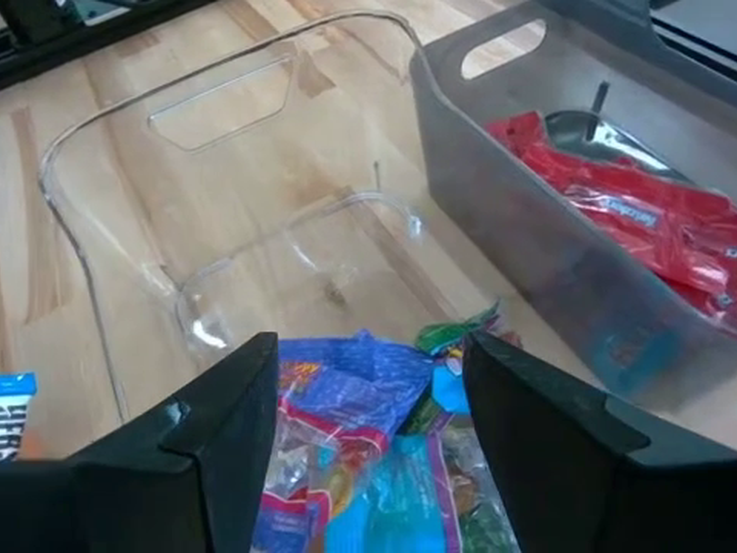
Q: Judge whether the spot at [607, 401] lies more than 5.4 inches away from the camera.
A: no
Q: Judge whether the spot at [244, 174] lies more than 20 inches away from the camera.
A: no
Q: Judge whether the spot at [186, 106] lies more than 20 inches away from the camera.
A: no
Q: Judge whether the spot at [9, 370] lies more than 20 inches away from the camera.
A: no
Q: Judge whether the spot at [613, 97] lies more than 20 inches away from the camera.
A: no
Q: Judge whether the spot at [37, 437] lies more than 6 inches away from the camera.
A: yes
